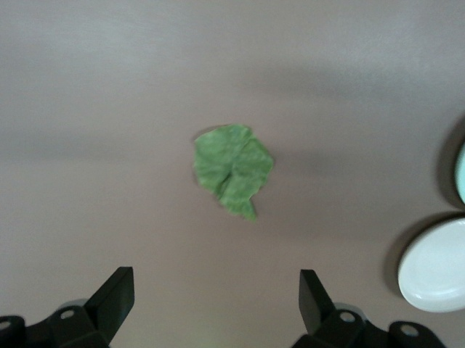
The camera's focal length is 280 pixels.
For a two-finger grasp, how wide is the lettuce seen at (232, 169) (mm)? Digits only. 112
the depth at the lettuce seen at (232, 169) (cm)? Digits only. 40.4
